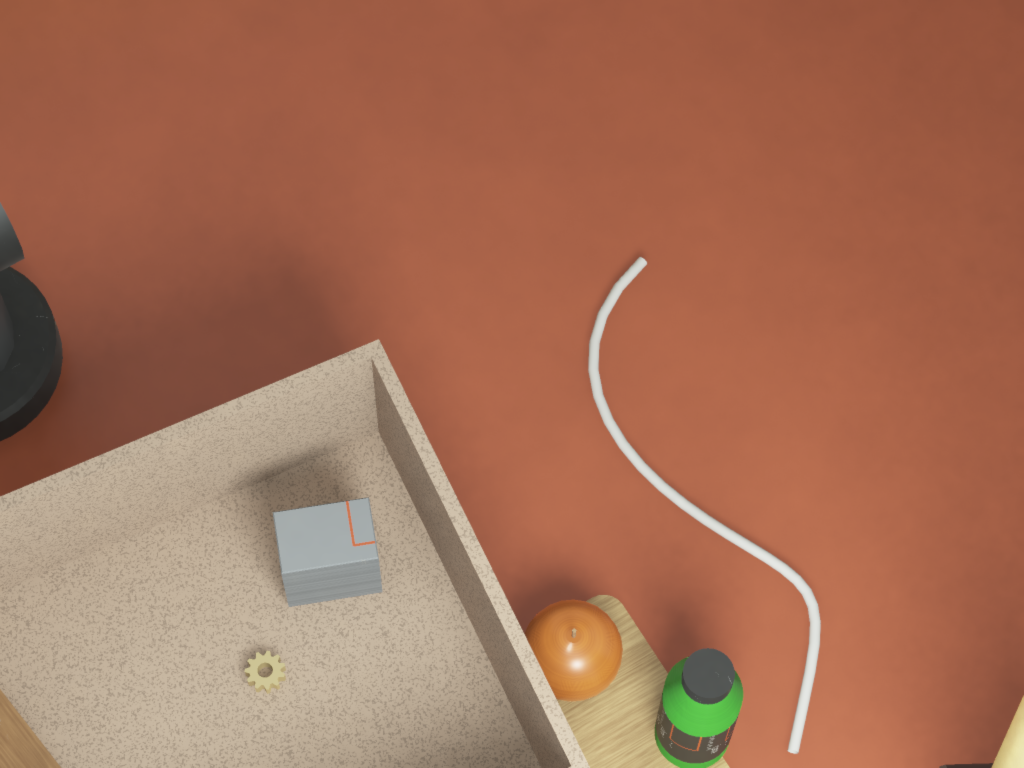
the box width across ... 6 cm
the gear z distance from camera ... 154 cm
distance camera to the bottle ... 144 cm
